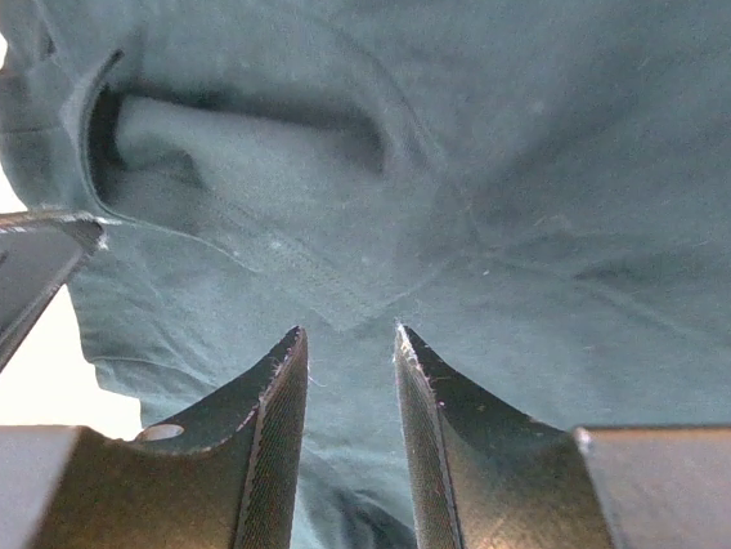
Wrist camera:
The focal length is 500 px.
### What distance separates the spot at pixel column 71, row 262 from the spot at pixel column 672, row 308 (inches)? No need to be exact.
I get 8 inches.

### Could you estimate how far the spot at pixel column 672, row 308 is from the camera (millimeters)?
Approximately 157 millimeters.

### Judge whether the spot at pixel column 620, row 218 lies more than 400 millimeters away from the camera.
No

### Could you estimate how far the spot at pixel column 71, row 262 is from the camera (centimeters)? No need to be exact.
Roughly 19 centimeters.

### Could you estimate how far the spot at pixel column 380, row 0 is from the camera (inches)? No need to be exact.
About 6 inches.

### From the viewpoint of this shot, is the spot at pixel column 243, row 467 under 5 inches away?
Yes

